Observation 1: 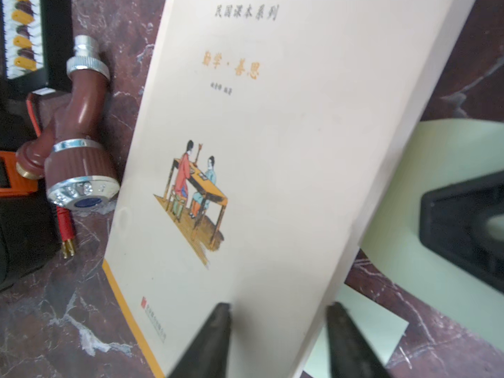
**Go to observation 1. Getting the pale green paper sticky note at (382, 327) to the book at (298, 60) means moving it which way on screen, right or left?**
Left

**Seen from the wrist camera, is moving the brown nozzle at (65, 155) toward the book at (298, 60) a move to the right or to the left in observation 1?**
Right

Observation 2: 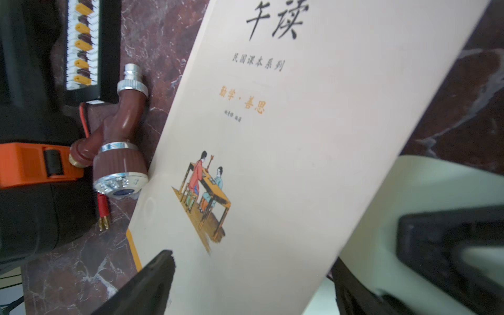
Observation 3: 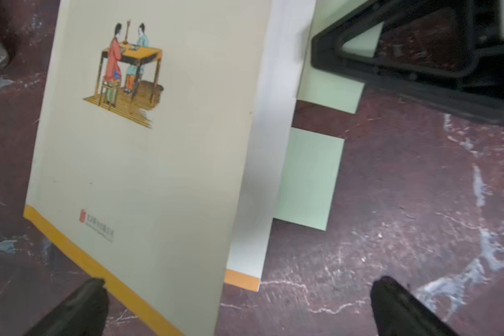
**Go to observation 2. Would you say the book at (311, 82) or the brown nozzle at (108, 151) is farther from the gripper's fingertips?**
The brown nozzle

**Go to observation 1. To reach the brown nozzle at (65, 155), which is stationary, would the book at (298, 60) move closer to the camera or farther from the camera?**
Farther

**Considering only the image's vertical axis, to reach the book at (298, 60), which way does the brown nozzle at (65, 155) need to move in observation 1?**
Up

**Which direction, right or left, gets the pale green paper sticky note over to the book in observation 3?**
Left

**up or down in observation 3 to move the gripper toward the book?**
Up

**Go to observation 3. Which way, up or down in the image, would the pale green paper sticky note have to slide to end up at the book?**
Up

